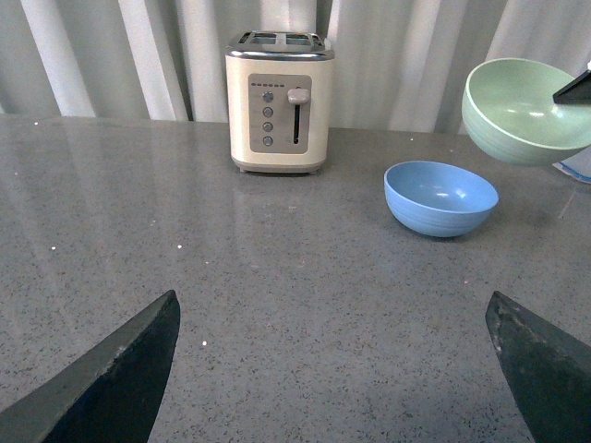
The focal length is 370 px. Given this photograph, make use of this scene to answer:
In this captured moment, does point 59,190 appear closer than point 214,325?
No

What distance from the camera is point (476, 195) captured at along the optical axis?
0.472 m

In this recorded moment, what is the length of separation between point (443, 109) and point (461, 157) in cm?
15.5

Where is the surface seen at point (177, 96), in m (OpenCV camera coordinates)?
(-0.245, -0.273, 0.766)

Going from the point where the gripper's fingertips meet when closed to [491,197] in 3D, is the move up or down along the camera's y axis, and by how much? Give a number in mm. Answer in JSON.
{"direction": "up", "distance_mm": 56}

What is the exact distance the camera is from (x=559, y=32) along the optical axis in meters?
0.685

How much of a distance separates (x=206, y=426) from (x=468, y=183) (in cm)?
42.3

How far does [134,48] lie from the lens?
707 millimetres

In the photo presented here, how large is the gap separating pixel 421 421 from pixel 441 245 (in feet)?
0.758

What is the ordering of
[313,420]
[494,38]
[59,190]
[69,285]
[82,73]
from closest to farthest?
1. [313,420]
2. [69,285]
3. [59,190]
4. [494,38]
5. [82,73]

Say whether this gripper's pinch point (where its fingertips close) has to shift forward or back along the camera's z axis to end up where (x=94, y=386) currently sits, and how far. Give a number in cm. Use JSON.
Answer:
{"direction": "back", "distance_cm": 3.6}

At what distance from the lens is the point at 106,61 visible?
738 mm

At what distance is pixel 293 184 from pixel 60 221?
0.313 metres

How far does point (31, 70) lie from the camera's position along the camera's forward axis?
755mm

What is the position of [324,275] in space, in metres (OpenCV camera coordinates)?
(0.031, 0.051, 0.385)

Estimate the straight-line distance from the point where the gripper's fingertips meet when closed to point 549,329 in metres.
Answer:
0.052

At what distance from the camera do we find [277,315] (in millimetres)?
337

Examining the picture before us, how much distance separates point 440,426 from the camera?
0.255 meters

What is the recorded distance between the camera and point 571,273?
1.330 feet

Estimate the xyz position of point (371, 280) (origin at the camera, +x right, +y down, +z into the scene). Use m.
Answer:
(0.079, 0.055, 0.383)

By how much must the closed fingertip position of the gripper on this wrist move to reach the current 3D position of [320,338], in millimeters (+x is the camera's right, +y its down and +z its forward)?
(13, 74, 214)

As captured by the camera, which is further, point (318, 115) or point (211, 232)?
point (318, 115)

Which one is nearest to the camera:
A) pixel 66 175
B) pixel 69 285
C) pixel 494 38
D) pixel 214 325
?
pixel 214 325

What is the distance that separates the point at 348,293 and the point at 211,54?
0.565 meters

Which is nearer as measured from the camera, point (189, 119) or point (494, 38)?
point (494, 38)

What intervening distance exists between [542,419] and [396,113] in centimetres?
75.7

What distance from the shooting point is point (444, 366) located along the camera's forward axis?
0.296 metres
